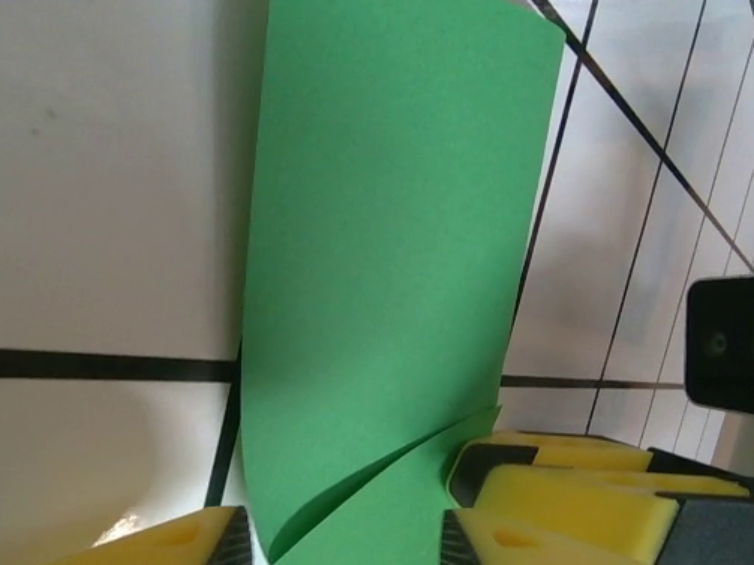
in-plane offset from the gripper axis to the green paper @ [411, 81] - right 1.3cm and up 6.2cm
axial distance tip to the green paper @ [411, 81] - 5.6cm
